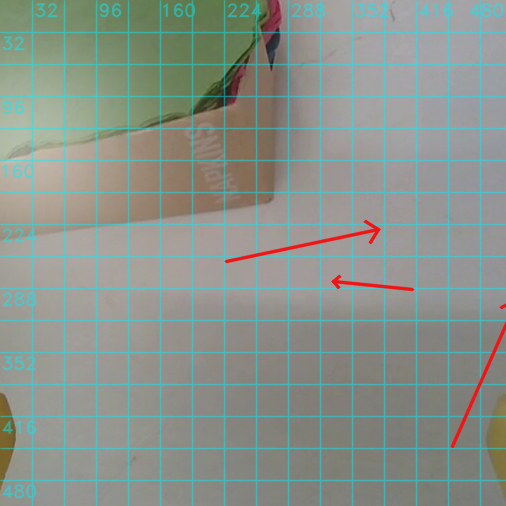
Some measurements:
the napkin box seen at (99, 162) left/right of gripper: left
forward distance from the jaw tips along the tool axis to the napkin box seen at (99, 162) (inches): 5.4
